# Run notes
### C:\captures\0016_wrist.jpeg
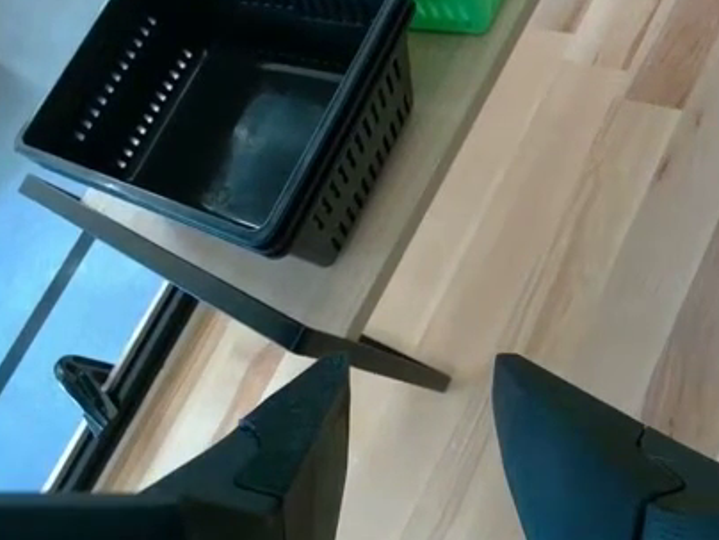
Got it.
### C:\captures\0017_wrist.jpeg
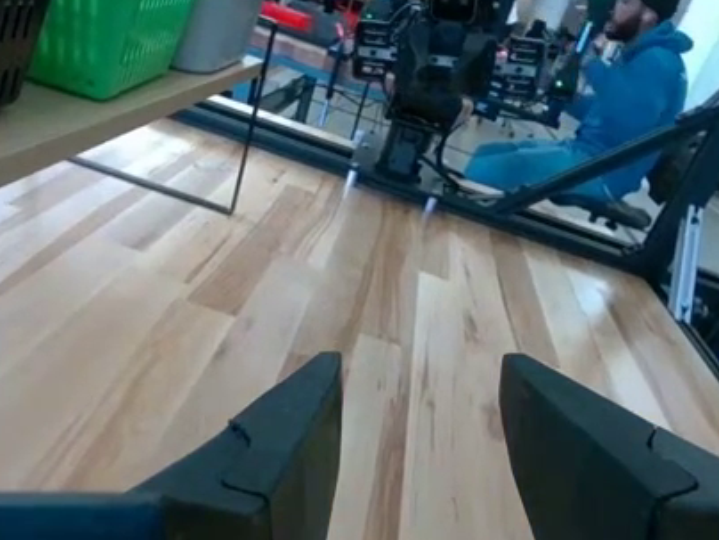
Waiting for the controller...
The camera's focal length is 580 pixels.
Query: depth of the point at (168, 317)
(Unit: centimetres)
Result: 39.7 cm from the camera.
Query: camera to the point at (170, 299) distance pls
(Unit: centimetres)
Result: 41.3 cm or so.
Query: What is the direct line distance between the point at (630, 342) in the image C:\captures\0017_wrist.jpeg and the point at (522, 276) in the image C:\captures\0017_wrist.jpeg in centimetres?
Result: Close to 13.4 cm.
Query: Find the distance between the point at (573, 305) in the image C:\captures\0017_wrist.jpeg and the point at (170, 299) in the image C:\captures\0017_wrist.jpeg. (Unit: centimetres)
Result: Roughly 42.2 cm in a straight line.
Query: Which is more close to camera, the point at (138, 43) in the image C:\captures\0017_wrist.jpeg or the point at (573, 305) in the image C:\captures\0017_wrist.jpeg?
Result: The point at (138, 43) in the image C:\captures\0017_wrist.jpeg is in front.
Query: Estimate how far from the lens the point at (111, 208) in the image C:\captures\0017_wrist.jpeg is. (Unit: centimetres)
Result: About 50.3 cm.
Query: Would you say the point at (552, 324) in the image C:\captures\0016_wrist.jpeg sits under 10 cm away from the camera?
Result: No
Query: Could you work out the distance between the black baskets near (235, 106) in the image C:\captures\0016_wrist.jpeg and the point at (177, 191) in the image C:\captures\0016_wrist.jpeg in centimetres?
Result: Just about 5.3 cm.
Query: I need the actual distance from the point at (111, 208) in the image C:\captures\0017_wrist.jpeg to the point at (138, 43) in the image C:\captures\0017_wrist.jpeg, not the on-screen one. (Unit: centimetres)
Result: Roughly 25.0 cm in a straight line.
